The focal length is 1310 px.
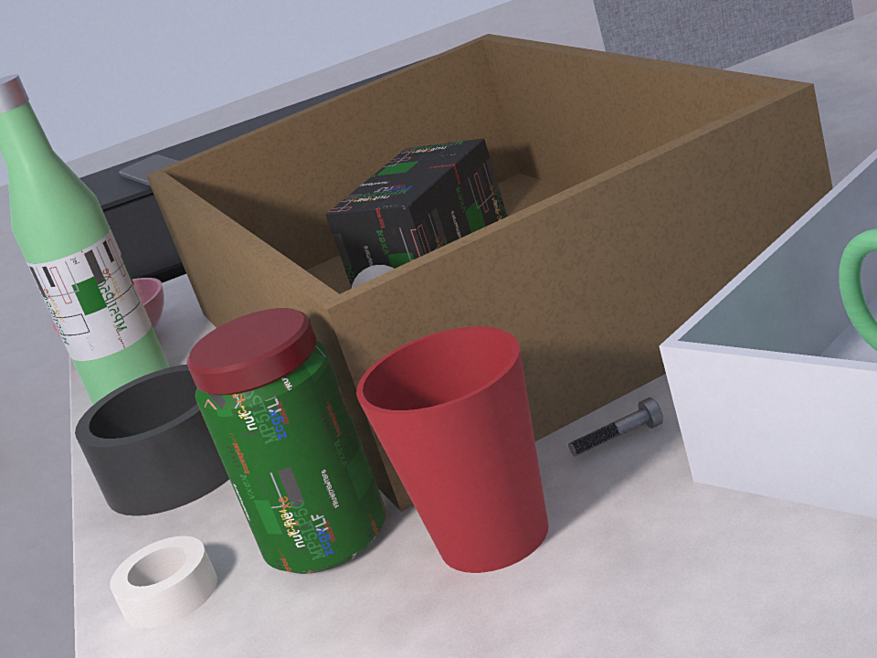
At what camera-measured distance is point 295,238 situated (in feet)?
3.389

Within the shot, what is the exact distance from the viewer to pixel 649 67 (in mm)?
842

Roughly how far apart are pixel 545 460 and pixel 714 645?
181 millimetres

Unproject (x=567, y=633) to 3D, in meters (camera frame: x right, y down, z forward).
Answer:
(0.055, 0.129, 0.555)

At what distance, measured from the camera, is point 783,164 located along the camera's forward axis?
725mm

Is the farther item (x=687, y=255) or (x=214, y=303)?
(x=214, y=303)

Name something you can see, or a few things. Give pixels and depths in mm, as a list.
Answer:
- box (417, 206): 909 mm

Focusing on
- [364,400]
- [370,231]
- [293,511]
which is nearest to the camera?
[364,400]

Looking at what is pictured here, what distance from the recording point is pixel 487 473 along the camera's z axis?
58.3cm

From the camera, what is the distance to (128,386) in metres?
0.815

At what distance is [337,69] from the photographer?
5.213 metres

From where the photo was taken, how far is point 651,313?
2.344ft

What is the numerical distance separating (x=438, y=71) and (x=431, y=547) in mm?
509

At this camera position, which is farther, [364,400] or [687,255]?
[687,255]

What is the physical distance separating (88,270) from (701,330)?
445 millimetres

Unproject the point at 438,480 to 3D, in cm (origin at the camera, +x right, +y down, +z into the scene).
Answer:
(0.0, 6.7, 58.4)

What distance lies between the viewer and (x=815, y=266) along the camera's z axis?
0.680 metres

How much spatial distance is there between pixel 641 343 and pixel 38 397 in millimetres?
2510
